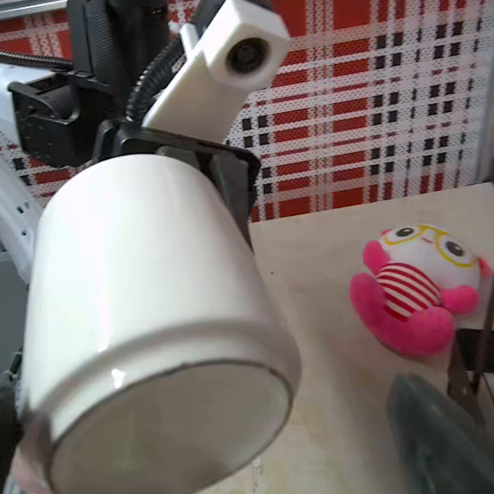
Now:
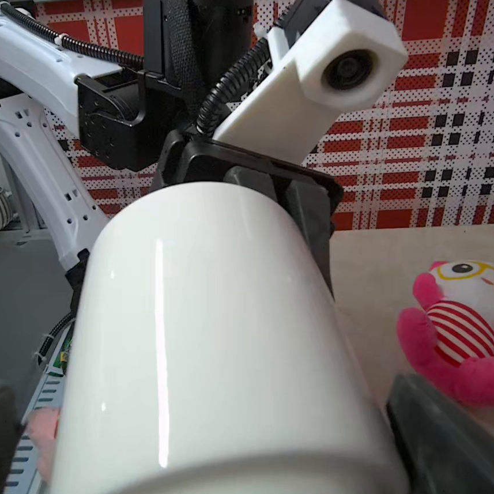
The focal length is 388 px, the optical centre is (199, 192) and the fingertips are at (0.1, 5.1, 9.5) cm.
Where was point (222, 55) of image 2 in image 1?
[145, 51]
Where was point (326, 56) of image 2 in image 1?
[226, 45]
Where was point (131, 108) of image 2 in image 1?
[65, 107]
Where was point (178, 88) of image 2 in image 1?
[106, 84]
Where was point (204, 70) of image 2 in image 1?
[128, 65]
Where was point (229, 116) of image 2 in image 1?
[154, 104]
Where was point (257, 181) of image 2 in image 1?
[180, 155]
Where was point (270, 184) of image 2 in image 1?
[193, 158]
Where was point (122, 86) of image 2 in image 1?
[55, 88]
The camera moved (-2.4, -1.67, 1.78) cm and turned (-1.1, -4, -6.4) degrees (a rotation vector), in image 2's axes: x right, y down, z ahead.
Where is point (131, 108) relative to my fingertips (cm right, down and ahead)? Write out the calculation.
Same point in image 1: (65, 107)
Lens distortion: small
Without the rotation = (65, 107) rotated by (1.1, 4, 6.4) degrees = (105, 88)
Shift in x = 105 - 131 = -26 px
Pixels from centre = 105 - 199 = -94 px
Depth = (focal length * move right - pixels from centre * move ahead) / shift = (388 * (-2.4) - (-94) * 1.78) / (-26) = (-931.2 - (-167.32)) / (-26) = -763.88 / (-26) = 29.4 cm
Right of the camera: about -5.2 cm
Down from the camera: about -5.9 cm
Offset = (right, down, depth) - fingertips = (-5.2, -5.9, 29.4) - (0.1, 5.1, 9.5) = (-5.3, -11.0, 19.9) cm
Would closing now pinch that exact spot? no
